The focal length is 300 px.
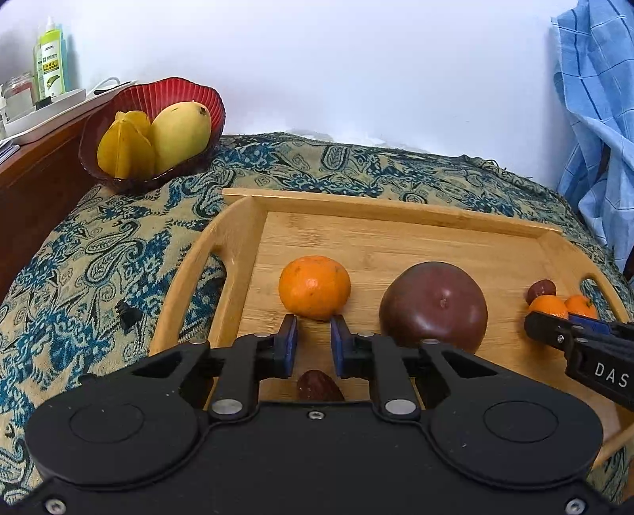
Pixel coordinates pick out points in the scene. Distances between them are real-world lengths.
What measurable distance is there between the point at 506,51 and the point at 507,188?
0.306 m

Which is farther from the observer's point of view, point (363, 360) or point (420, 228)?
point (420, 228)

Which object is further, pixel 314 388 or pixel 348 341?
pixel 314 388

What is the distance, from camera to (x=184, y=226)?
0.249 meters

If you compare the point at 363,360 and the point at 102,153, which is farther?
the point at 102,153

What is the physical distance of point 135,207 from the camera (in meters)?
0.292

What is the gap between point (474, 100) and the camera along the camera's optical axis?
479mm

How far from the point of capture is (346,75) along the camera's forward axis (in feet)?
1.559

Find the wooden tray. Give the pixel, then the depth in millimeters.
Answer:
(396, 206), 258 millimeters

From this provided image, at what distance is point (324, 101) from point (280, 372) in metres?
0.524

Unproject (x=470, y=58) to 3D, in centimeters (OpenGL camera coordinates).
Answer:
(30.1, 37.1, -42.7)

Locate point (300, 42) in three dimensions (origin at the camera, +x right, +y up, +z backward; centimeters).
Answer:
(-2.7, 37.2, -43.8)

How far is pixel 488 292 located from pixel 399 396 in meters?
0.183

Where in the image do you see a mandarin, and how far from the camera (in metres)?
[314, 287], 0.157 metres

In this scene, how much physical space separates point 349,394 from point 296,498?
117 millimetres

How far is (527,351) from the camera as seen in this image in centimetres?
16.4

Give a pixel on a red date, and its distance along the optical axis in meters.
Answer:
(319,385), 0.130 meters

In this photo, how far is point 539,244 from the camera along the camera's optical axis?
0.262 m

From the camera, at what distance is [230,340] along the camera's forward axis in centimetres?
16.2

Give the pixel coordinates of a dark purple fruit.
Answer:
(434,305)

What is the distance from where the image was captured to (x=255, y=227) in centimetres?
23.6
